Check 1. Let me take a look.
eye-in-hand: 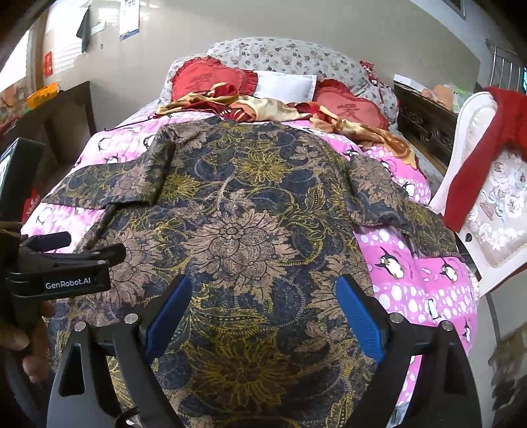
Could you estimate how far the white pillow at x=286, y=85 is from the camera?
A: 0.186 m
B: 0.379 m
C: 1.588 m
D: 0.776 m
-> D: 0.776 m
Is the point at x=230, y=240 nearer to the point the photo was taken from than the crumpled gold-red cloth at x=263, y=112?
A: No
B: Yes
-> B: Yes
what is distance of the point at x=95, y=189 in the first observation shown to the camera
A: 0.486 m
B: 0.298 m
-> B: 0.298 m
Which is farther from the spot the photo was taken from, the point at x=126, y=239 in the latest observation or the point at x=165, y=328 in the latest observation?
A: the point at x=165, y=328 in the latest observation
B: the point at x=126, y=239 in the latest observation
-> B: the point at x=126, y=239 in the latest observation
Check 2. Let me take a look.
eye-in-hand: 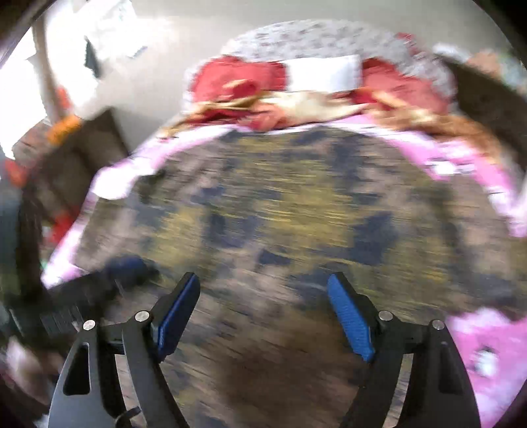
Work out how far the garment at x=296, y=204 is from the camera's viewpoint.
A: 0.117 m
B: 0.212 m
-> B: 0.212 m
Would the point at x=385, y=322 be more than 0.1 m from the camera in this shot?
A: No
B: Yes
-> A: No
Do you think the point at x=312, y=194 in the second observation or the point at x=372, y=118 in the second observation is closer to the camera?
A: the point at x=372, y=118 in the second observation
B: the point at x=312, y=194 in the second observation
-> B: the point at x=312, y=194 in the second observation
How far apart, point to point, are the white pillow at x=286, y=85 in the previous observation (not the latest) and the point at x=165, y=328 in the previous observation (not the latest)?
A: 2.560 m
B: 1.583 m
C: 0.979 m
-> C: 0.979 m
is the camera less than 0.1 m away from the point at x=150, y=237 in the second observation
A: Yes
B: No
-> B: No
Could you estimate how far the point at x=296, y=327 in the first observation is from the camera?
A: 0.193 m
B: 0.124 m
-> A: 0.193 m
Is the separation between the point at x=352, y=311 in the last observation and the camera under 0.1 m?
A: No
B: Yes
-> B: Yes
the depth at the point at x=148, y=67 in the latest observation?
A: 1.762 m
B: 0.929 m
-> B: 0.929 m
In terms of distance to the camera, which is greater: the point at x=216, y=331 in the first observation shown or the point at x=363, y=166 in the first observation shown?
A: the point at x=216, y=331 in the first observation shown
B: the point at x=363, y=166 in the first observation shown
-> B: the point at x=363, y=166 in the first observation shown
